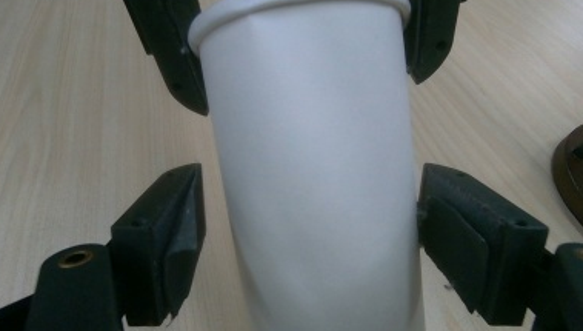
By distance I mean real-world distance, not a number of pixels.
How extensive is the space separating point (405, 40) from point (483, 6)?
291 mm

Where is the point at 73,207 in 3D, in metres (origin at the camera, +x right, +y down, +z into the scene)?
(-0.114, 0.022, 0.170)

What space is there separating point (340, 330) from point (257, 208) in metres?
0.027

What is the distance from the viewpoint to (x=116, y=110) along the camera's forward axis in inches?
8.31

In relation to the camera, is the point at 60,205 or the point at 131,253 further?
the point at 60,205

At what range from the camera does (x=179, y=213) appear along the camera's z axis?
0.249 feet

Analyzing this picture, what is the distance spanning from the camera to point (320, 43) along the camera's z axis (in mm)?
64

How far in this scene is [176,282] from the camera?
72mm

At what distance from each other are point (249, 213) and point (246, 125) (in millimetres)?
19

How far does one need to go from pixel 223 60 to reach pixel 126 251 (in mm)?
42

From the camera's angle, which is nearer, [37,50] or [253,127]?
[253,127]

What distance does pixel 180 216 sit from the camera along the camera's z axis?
0.076 meters

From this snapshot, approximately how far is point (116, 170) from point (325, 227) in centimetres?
16.4

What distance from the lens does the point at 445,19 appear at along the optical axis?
8.2cm

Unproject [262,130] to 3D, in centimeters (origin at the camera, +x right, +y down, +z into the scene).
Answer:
(-0.6, -0.7, 6.9)

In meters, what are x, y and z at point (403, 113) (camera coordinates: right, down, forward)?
(0.026, -0.012, 0.077)

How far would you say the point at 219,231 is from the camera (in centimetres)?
16.7

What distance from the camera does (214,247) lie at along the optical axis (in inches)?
6.37

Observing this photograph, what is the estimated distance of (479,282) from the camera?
7.2 centimetres

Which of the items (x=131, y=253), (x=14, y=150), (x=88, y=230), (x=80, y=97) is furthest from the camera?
(x=80, y=97)

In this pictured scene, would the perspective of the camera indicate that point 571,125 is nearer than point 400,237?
No

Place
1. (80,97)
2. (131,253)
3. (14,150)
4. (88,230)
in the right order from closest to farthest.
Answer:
(131,253)
(88,230)
(14,150)
(80,97)

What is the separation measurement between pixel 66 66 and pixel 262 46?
0.767ft
